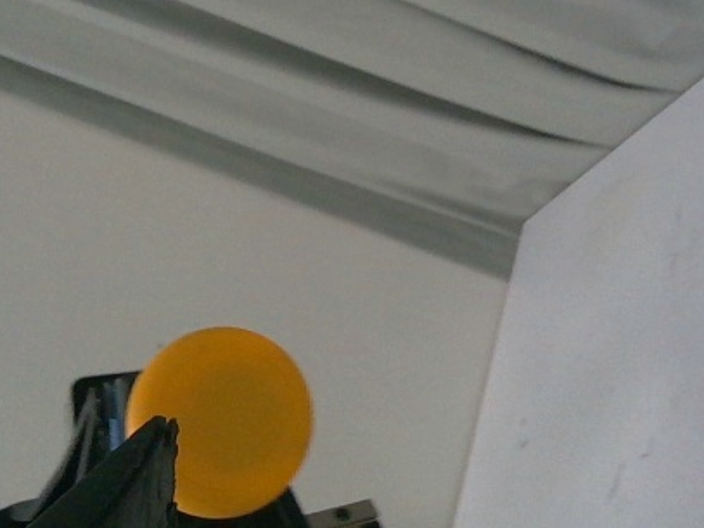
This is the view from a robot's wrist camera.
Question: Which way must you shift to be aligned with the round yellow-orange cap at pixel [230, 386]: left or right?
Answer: left

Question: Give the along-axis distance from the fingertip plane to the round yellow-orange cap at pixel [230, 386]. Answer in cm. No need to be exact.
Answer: 3 cm

